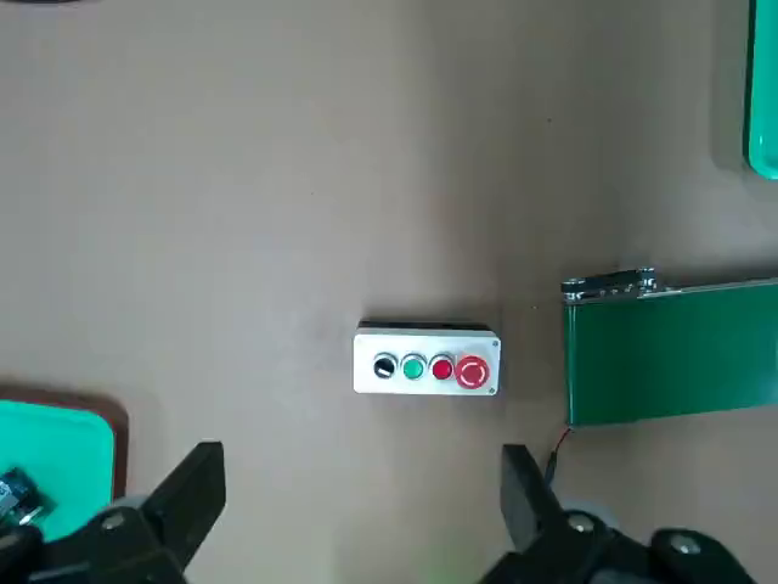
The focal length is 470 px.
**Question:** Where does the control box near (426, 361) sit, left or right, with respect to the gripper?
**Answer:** right

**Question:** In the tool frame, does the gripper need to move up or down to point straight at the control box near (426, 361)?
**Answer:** down

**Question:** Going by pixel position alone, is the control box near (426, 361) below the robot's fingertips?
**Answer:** no

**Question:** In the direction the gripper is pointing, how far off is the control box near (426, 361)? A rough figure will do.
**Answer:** 38 centimetres

